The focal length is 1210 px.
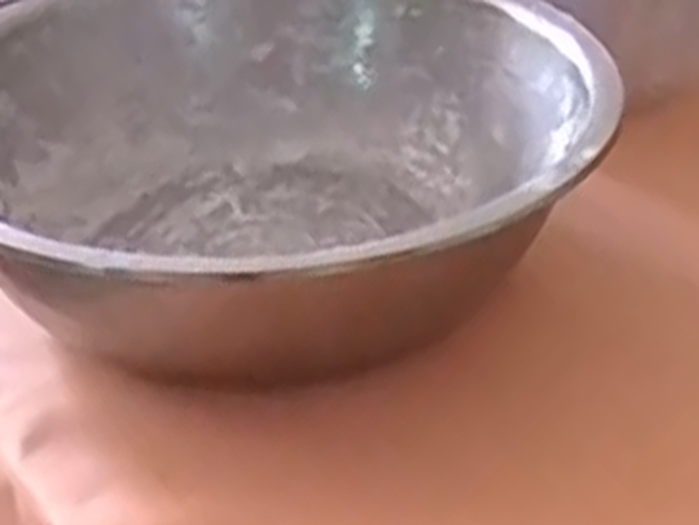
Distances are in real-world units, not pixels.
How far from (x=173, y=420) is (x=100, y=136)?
0.238m

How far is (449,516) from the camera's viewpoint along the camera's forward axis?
0.518m

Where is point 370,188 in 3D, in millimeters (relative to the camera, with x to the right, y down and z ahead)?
(12, -43, 708)

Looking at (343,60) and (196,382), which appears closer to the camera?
(196,382)

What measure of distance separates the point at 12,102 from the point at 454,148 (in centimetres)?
25.0

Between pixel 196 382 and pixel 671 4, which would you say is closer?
pixel 196 382

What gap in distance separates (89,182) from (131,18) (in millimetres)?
103

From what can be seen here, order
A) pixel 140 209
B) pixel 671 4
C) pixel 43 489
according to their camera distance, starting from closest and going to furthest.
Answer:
pixel 43 489 → pixel 140 209 → pixel 671 4

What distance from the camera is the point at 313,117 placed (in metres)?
0.739

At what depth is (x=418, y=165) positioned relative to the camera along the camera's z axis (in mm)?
711

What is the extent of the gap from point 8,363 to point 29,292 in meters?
0.055

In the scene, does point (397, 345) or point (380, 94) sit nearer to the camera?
point (397, 345)

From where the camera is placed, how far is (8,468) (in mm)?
517

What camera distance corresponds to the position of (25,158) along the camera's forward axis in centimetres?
65.6

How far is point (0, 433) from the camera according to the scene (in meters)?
0.527

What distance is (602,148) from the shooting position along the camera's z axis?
51.9 cm

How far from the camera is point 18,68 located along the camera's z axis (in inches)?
26.30

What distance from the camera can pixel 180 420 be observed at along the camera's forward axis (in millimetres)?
521

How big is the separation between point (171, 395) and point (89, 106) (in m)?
0.235

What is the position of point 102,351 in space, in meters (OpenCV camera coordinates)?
(-0.109, 0.039, 0.532)

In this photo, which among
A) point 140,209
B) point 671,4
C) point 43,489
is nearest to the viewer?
point 43,489

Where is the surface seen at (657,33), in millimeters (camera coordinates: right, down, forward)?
(196, -145, 782)

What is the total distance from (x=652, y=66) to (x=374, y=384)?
1.185ft
